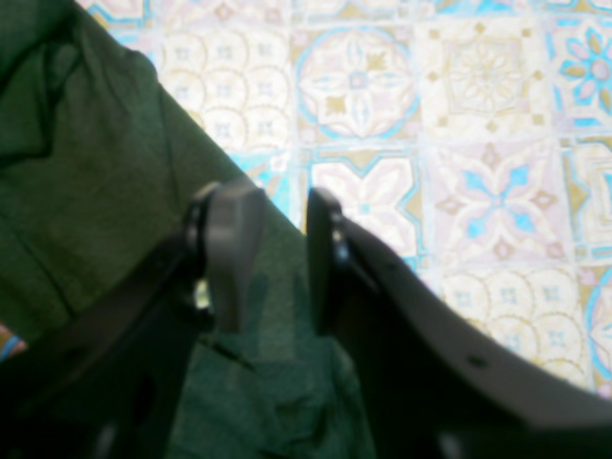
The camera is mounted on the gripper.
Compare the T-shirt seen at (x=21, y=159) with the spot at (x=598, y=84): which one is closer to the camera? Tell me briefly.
The closer one is the T-shirt seen at (x=21, y=159).
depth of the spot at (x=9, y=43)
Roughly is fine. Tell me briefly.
I'd say 8 inches.
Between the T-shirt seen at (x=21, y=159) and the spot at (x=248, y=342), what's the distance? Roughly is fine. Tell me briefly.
That's roughly 7 inches.
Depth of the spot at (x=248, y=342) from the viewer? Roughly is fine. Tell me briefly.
Its depth is about 8 inches.
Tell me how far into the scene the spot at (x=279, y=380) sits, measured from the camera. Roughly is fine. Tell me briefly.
About 8 inches.
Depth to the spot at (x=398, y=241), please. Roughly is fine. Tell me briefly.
Around 9 inches.
